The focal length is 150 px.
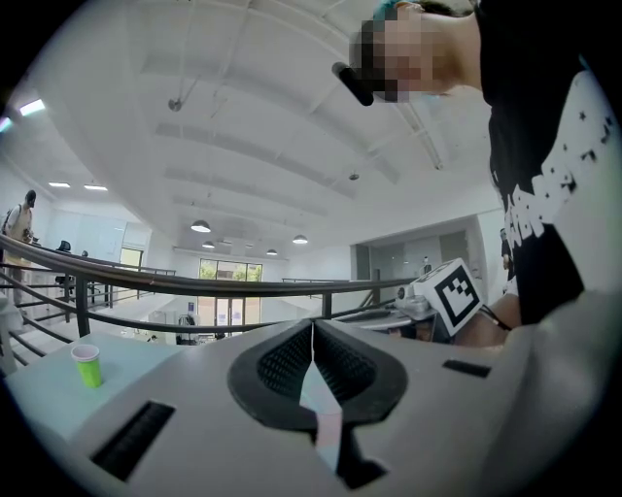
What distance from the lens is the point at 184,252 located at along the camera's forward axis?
5875 mm

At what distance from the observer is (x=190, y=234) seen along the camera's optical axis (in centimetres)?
588.1

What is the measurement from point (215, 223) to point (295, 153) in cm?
517.0

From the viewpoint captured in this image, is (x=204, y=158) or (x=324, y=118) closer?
(x=324, y=118)

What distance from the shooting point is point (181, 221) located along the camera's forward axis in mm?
5409

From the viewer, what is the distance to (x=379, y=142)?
2555 mm

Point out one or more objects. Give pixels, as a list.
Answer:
- cup (86,367)

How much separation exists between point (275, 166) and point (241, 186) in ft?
4.904

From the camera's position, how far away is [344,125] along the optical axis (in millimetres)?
2312

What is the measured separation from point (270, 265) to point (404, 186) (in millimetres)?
6721

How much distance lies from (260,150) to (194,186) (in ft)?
8.784

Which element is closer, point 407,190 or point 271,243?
point 407,190

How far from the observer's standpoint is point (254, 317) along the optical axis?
320.34 inches

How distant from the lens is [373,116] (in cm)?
202.0

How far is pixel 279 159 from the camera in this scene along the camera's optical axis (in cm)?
336.2

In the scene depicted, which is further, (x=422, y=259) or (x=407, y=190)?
(x=422, y=259)

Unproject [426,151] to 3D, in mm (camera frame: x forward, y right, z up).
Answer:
(2235, 2372, 1975)

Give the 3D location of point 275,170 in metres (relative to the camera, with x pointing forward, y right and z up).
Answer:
(3.744, -0.977, 2.150)
